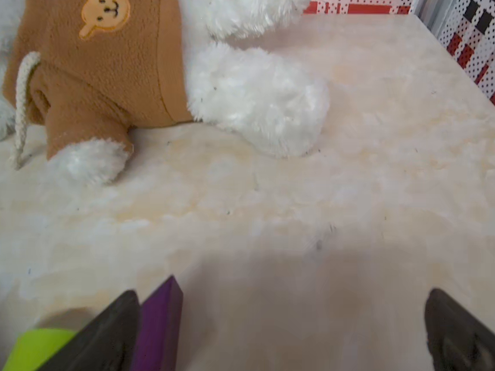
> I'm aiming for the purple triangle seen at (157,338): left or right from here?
That's left.
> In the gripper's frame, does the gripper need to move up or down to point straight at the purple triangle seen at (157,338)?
Move down.
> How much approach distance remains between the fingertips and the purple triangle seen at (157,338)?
0.015m.
